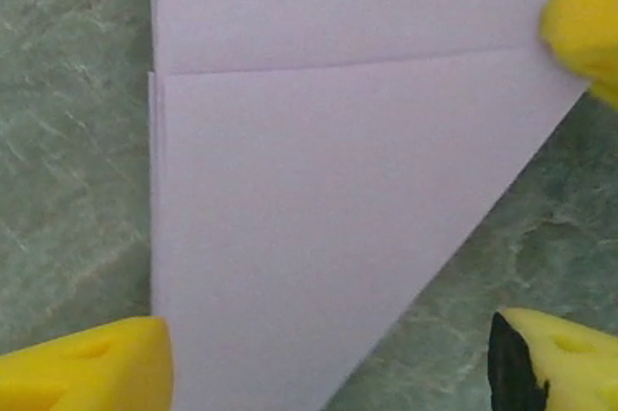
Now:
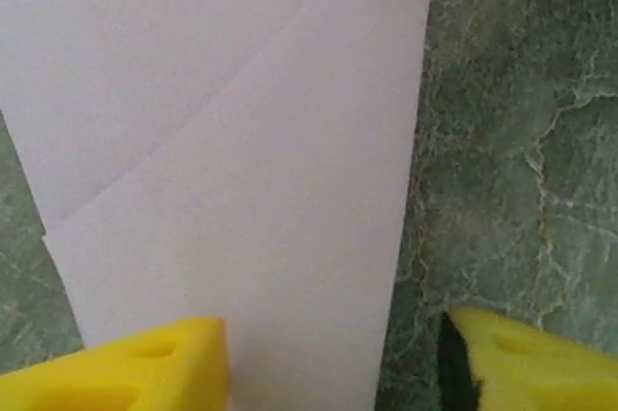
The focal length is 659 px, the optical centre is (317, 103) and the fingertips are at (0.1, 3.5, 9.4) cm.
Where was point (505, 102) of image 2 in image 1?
[511, 196]
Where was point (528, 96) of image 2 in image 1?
[527, 199]
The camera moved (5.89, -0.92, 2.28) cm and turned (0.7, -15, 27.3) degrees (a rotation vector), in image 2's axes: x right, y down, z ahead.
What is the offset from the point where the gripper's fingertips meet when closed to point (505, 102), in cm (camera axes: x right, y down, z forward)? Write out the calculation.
In image 1: (511, 196)
Lens distortion: small
Without the rotation = (511, 196) rotated by (-0.7, 15, -27.3) degrees = (740, 60)
Shift in x = 740 − 505 = 235 px
Pixels from centre = 740 − 317 = 423 px
Depth = (focal length × move right − pixels from centre × move ahead) / shift = (659 × 5.89 − 423 × 2.28) / 235 = (3881.51 − 964.44) / 235 = 2917.07 / 235 = 12.4 cm
Right of the camera = (x − centre x) × depth / focal length = (505 − 317) × 12.4 / 659 = 3.5 cm
Down from the camera = (y − centre y) × depth / focal length = (102 − 103) × 12.4 / 659 = 0.0 cm
From the fingertips = (right, down, depth) − fingertips = (3.5, 0.0, 12.4) − (0.1, 3.5, 9.4) = (3.4, -3.5, 3.0) cm
Between the fingers? no
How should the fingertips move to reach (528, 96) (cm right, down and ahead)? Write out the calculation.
In image 1: (527, 199)
Lens distortion: small
Without the rotation = (527, 199) rotated by (-0.7, 15, -27.3) degrees = (760, 54)
Shift in x = 760 − 528 = 232 px
Pixels from centre = 760 − 317 = 443 px
Depth = (focal length × move right − pixels from centre × move ahead) / shift = (659 × 5.89 − 443 × 2.28) / 232 = (3881.51 − 1010.04) / 232 = 2871.47 / 232 = 12.4 cm
Right of the camera = (x − centre x) × depth / focal length = (528 − 317) × 12.4 / 659 = 4.0 cm
Down from the camera = (y − centre y) × depth / focal length = (96 − 103) × 12.4 / 659 = -0.1 cm
From the fingertips = (right, down, depth) − fingertips = (4.0, -0.1, 12.4) − (0.1, 3.5, 9.4) = (3.9, -3.6, 3.0) cm
Between the fingers? no
